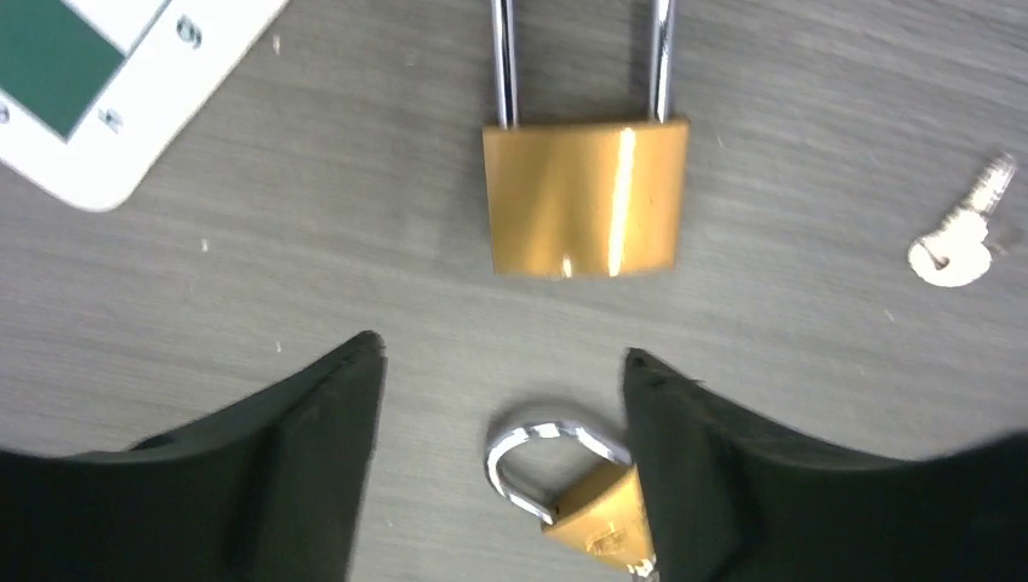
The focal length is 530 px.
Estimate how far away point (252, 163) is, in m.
0.16
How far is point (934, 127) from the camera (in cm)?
15.6
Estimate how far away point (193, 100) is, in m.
0.15
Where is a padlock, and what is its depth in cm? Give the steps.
Location: (583, 178)
Endpoints: (483, 138), (686, 138)
Apparent size = 686 - 483 = 203 px
Physical size: about 5.7 cm
Depth = focal length * physical size / apparent size = 530 * 5.7 / 203 = 14.9 cm
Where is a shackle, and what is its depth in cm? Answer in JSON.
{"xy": [662, 33], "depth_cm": 14.2}
